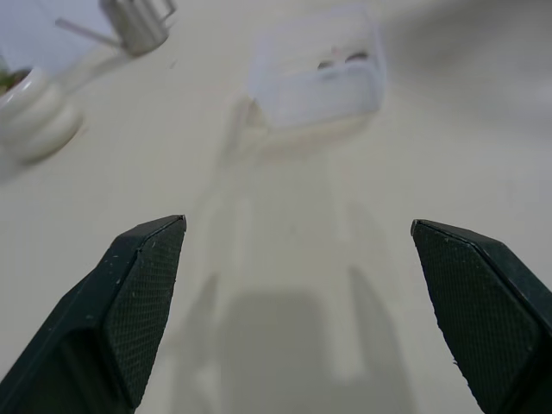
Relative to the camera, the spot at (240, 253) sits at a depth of 233 millimetres.
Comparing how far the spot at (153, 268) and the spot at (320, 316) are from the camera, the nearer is the spot at (153, 268).
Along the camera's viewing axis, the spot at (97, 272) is 67 millimetres out.
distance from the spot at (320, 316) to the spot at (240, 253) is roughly 75 millimetres
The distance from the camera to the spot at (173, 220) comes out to 97 millimetres.
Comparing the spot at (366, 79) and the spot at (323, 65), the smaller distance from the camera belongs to the spot at (366, 79).
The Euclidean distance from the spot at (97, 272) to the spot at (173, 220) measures 32 millimetres.
